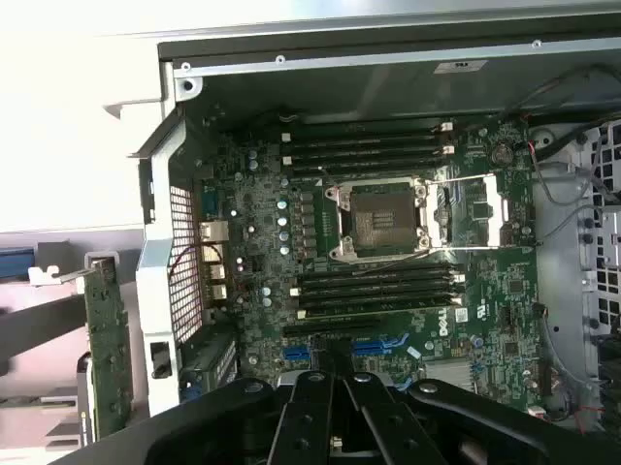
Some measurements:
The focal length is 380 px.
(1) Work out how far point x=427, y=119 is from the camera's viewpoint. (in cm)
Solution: around 34.6 cm
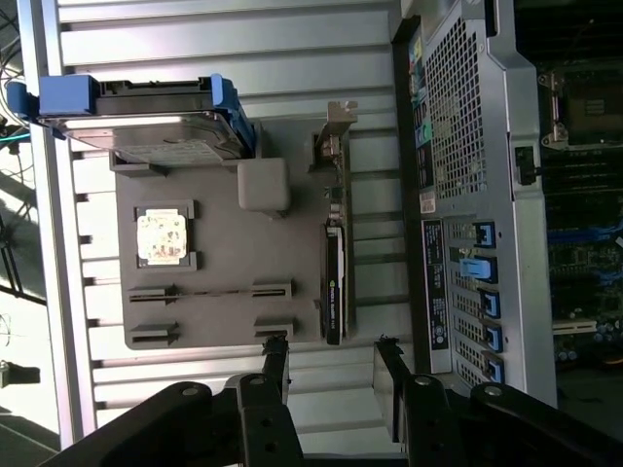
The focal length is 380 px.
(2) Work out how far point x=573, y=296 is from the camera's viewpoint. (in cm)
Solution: around 34.7 cm
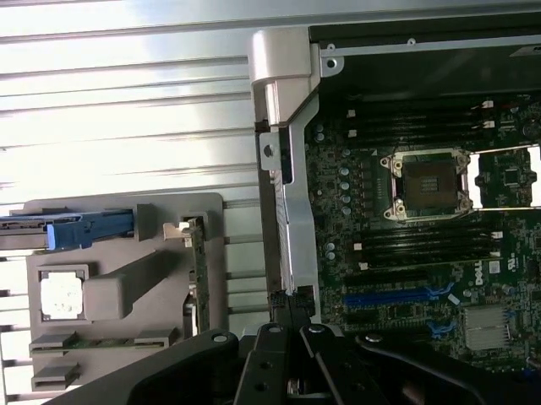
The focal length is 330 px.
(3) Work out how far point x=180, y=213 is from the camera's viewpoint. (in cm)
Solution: around 36.5 cm
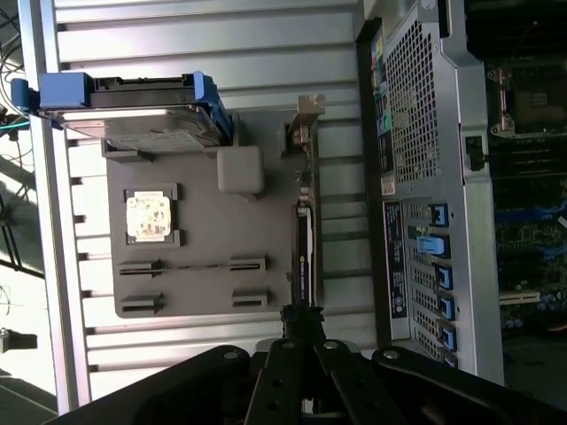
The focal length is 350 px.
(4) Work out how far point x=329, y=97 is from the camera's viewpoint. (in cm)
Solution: around 36.4 cm
